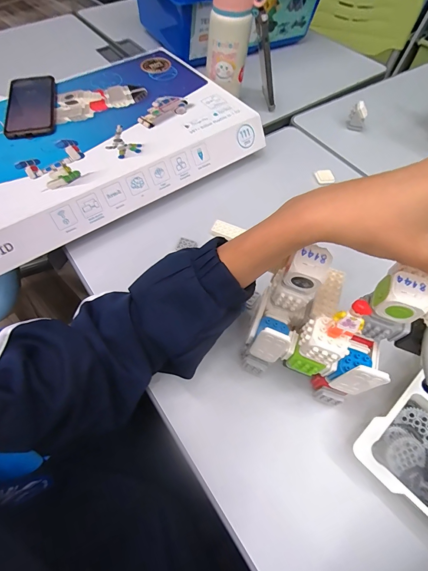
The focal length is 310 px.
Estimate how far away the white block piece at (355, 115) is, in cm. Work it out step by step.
Opposite edges: (362, 100), (353, 130)
Actual size across the line of sight ≈ 6.0 cm
Size in pixels = √((362 - 353)² + (130 - 100)²) = 31 px
Distance from the camera = focal length × actual size / size in pixels = 310 × 6.0 / 31 = 60.0 cm
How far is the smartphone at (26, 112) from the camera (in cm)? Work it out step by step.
Opposite edges: (29, 77), (29, 138)
Actual size across the line of sight ≈ 10.0 cm
Size in pixels = 138 - 77 = 61 px
Distance from the camera = focal length × actual size / size in pixels = 310 × 10.0 / 61 = 50.8 cm
